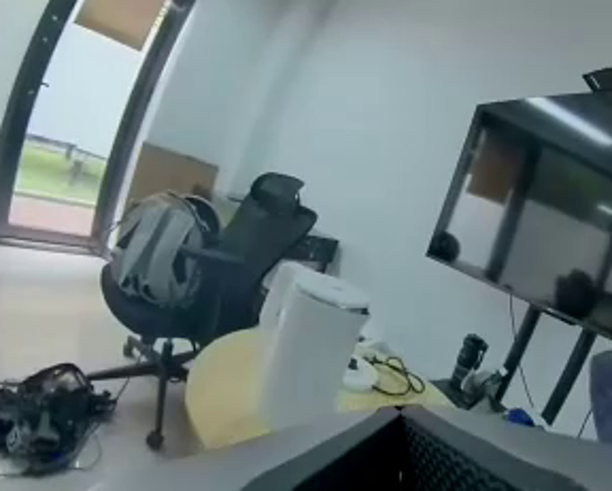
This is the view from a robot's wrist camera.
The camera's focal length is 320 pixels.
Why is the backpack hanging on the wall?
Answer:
It isn't on the wall; the backpack is on the office chair.
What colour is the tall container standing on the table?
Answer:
White
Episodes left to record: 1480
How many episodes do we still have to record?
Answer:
1480 episodes
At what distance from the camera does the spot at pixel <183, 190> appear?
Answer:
251.2 centimetres
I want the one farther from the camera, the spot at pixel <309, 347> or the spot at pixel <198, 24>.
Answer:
the spot at pixel <198, 24>
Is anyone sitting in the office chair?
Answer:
No, there's no person in the chair.
